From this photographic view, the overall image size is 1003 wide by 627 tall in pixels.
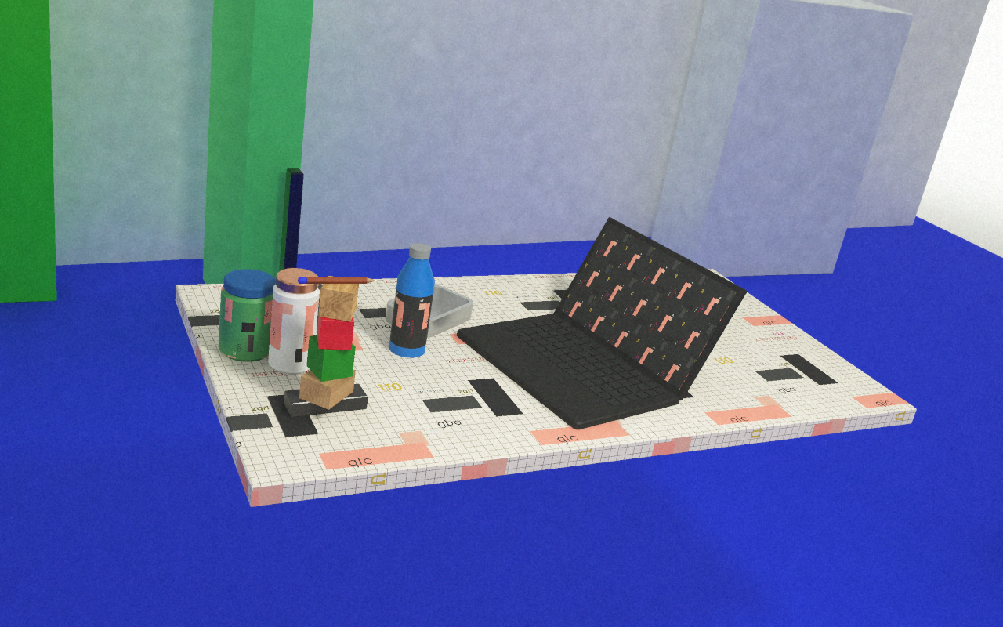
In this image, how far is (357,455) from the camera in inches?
48.58

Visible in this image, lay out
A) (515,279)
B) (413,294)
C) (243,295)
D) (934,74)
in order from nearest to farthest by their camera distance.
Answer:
(243,295)
(413,294)
(515,279)
(934,74)

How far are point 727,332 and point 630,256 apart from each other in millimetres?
267

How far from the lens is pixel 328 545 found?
2426 mm

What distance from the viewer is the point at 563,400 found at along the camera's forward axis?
4.657 feet

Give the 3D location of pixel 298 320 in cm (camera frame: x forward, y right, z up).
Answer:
(135.0, -27.0, -0.9)

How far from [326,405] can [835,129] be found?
146.01 inches

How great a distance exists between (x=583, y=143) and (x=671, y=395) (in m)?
3.112

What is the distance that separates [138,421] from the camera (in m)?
2.780

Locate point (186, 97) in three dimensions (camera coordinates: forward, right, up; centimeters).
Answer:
(355.5, -110.5, 75.8)

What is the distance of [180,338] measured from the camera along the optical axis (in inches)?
127.85

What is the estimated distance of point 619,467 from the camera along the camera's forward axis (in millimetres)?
2954

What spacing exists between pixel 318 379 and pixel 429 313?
24.7 centimetres

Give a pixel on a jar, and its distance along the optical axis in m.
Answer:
(292, 320), 1.348 m

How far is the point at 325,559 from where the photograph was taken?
2380 mm

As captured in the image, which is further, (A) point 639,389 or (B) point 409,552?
(B) point 409,552

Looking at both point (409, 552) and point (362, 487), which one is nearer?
point (362, 487)

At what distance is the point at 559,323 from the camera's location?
165.3cm
